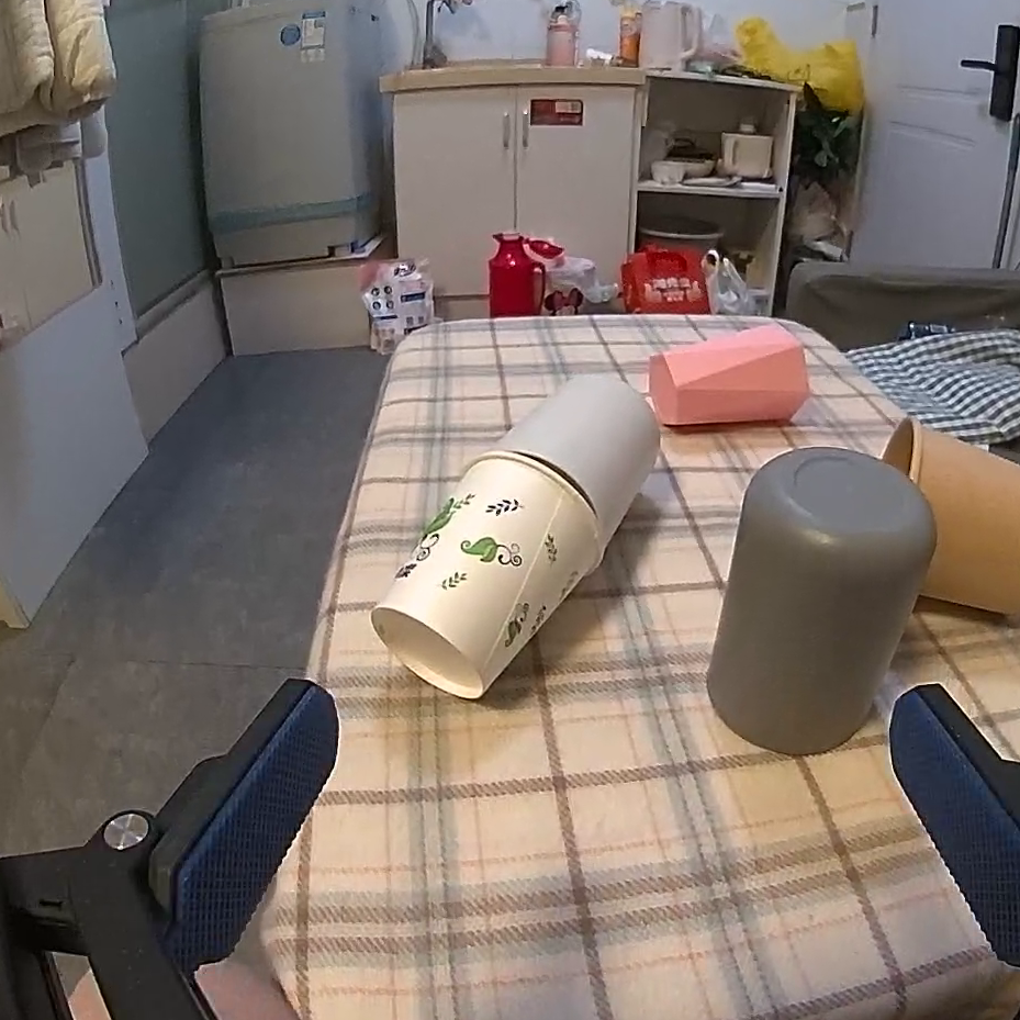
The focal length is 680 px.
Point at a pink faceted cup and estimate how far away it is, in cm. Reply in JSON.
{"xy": [726, 391], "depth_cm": 43.3}
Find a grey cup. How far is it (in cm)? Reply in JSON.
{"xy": [811, 598], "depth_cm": 20.6}
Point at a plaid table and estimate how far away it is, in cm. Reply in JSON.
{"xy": [637, 842], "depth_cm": 21.2}
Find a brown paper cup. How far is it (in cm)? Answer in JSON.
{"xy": [987, 534], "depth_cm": 27.3}
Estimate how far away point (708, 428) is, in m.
0.46
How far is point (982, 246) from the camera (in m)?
1.45
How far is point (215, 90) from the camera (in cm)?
140.2
